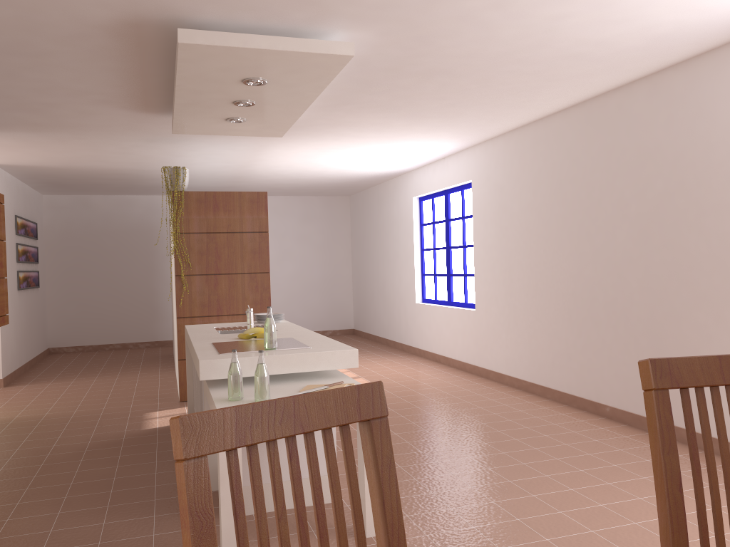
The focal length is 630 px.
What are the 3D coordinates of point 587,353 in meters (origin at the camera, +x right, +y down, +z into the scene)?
(1.80, 0.65, 5.12)

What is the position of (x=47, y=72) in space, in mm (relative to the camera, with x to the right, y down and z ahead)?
(-1963, -1245, 3908)

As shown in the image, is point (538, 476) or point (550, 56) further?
point (550, 56)

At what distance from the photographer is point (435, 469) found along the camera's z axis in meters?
3.81

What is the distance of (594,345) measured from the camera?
5035 mm

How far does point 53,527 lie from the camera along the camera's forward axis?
3111 mm

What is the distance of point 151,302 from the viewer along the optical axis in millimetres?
10383

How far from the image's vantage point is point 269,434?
2.86 feet

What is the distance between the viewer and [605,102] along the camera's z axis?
190 inches

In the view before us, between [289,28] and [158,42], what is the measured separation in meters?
0.74

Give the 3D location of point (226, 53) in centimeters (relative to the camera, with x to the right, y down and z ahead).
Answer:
(-72, -114, 326)

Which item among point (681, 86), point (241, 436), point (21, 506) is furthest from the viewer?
point (681, 86)

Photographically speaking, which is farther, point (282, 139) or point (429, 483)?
point (282, 139)

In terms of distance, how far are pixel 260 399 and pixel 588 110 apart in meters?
3.64

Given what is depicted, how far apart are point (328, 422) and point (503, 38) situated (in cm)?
317

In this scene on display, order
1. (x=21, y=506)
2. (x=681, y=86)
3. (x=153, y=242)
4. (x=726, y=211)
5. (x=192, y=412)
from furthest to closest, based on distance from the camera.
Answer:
(x=153, y=242) > (x=192, y=412) > (x=681, y=86) > (x=726, y=211) > (x=21, y=506)

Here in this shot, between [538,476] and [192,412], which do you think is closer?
[538,476]

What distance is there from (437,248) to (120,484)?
5.21 metres

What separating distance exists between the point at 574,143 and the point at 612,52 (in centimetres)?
137

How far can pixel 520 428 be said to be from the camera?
4.68 metres

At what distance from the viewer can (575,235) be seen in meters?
5.21

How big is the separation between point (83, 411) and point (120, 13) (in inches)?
154

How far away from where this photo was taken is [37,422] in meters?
5.33
